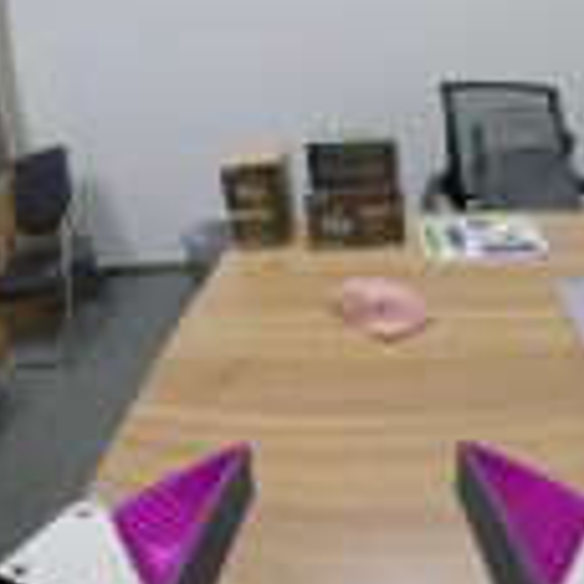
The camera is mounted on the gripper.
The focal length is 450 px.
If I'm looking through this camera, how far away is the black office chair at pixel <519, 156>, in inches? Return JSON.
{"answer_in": 46.6}
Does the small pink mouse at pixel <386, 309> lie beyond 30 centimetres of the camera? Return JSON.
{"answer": true}
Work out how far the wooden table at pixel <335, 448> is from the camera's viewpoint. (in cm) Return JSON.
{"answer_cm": 38.9}
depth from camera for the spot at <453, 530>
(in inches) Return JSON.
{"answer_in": 11.7}
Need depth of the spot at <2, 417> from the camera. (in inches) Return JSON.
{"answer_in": 61.5}
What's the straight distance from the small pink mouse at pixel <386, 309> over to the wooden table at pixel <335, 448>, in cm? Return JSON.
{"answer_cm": 19.6}
